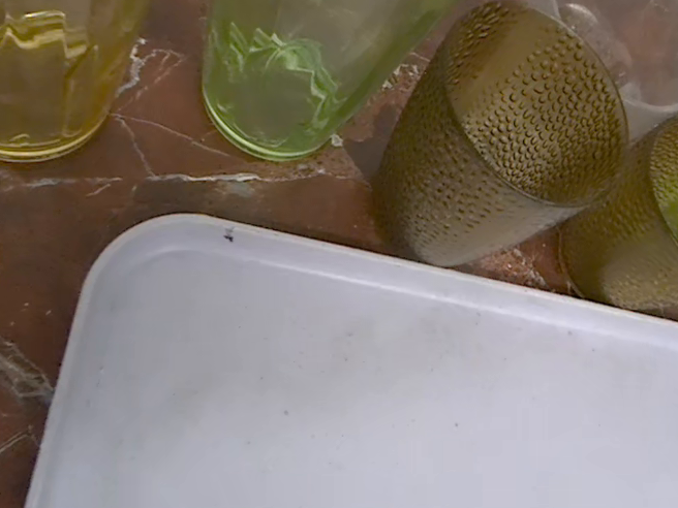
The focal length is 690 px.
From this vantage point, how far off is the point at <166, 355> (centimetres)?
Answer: 26
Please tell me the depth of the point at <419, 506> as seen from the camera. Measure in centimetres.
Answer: 27
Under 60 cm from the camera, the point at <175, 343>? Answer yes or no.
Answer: yes
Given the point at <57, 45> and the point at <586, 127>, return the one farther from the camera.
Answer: point at <586, 127>
